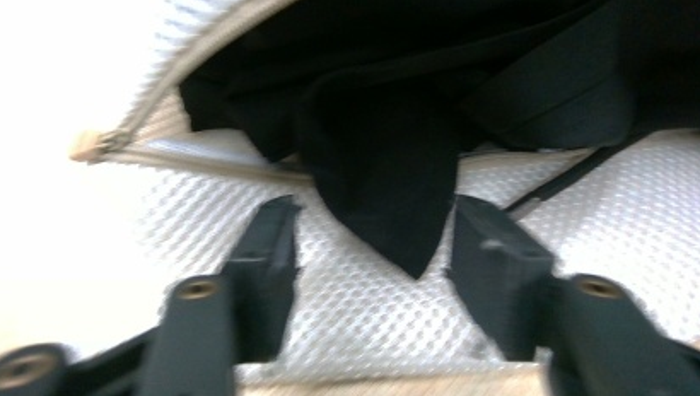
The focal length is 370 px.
Question: How distant is the point at (641, 291) from the point at (398, 151) (cm)?
Answer: 8.5 centimetres

Question: What's the range from the camera to the point at (641, 291) (cm)?
Answer: 11.3 centimetres

Question: How far does the black garment at (386, 156) lie from the point of view of this shot (cm)?
Answer: 11.4 centimetres

Question: what depth is the point at (217, 291) at
Report lengths in cm.
Answer: 6.4 centimetres

Question: Give the depth of the point at (485, 304) relative to the camera. Report lengths in cm.
Answer: 7.6 centimetres

Question: Report the depth value at the point at (398, 151). Report lengths in cm.
Answer: 11.4 centimetres

Question: Is it more than 30 centimetres from the camera to the point at (388, 219)?
Answer: Nope

